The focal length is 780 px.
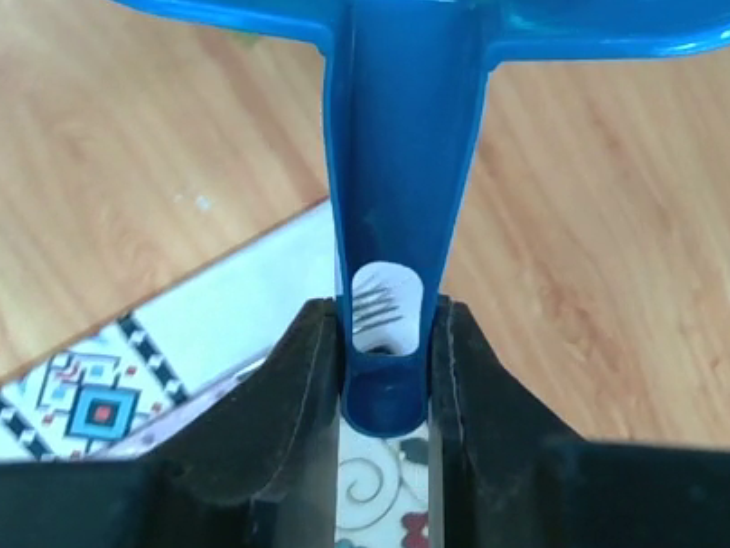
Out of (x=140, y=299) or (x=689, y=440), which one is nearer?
(x=140, y=299)

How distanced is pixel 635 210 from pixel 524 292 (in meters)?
0.09

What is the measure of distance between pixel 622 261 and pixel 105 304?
1.036ft

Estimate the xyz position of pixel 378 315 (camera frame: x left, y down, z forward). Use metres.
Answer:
(-0.002, 0.007, 0.129)

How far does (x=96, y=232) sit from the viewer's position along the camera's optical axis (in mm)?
418

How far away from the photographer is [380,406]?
133 mm

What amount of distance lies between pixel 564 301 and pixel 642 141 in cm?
11.2

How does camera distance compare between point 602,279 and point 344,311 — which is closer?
point 344,311

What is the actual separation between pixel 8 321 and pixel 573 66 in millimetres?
352

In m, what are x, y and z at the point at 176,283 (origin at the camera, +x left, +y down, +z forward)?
(0.104, 0.004, 0.434)

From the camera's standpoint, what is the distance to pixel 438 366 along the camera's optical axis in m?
0.11

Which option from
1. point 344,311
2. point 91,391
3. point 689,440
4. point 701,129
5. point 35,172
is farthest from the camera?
point 689,440

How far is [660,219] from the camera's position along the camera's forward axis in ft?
1.63

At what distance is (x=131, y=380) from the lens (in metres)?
0.44

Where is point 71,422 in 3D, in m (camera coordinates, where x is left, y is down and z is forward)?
(0.160, 0.081, 0.434)

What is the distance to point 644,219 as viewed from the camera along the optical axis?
0.49 metres

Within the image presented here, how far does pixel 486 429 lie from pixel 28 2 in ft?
1.25

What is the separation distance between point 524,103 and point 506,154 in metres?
0.03

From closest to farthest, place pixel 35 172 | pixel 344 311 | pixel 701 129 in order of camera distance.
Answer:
pixel 344 311, pixel 35 172, pixel 701 129

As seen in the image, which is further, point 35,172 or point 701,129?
point 701,129

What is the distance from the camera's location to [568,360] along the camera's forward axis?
50.5 cm

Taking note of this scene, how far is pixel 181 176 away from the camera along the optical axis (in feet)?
1.38

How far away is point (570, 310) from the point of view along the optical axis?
1.627 ft
